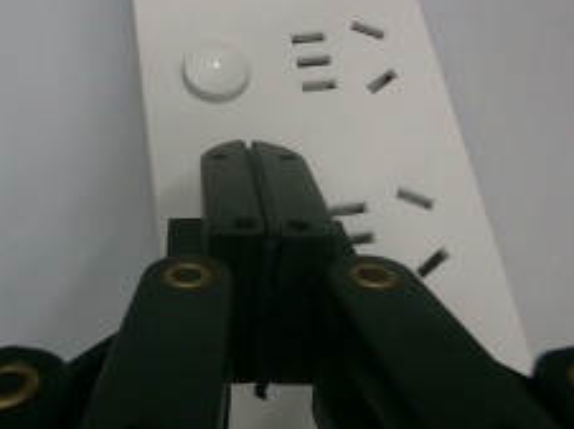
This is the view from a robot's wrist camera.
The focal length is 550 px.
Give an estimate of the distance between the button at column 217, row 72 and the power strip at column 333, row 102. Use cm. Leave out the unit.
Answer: 2.7
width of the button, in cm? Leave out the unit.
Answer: 1.5
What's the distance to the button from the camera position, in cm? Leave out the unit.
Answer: 12.4
